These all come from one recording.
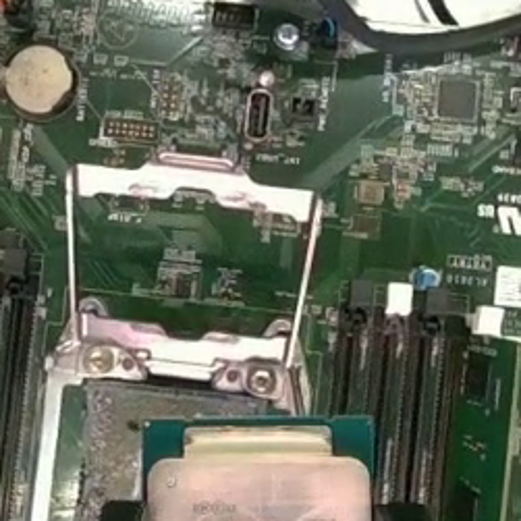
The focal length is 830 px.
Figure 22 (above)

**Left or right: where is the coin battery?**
left

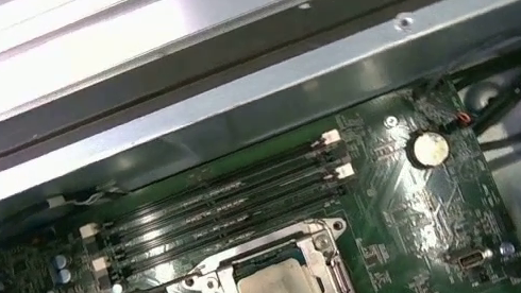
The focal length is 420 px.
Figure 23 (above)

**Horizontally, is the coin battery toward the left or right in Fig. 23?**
right

